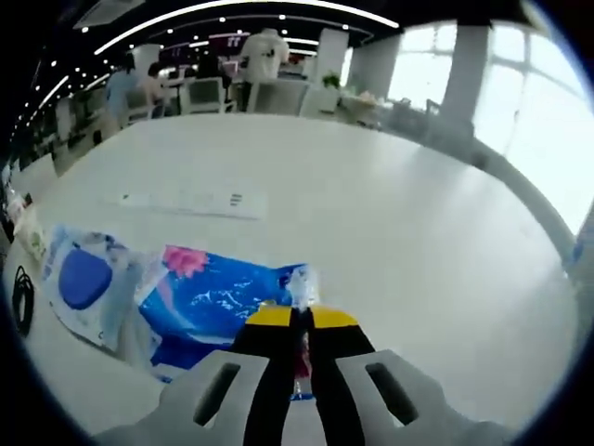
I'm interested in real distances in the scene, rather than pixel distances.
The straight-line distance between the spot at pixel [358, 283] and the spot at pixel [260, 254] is 10.1 cm.
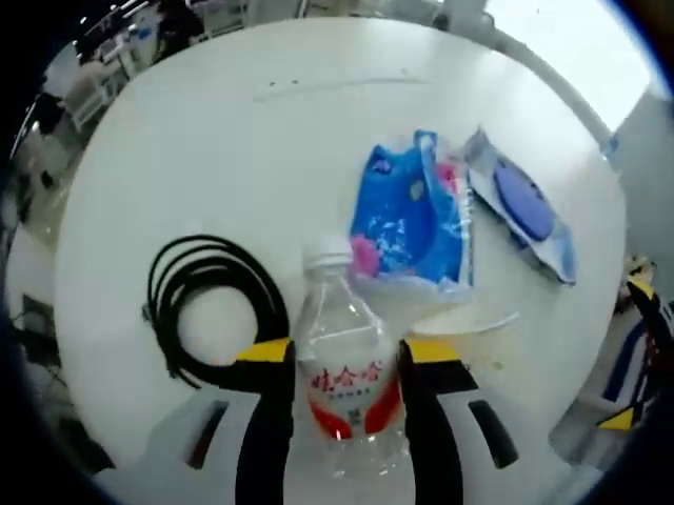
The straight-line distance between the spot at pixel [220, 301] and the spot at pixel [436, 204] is 17.5 cm.
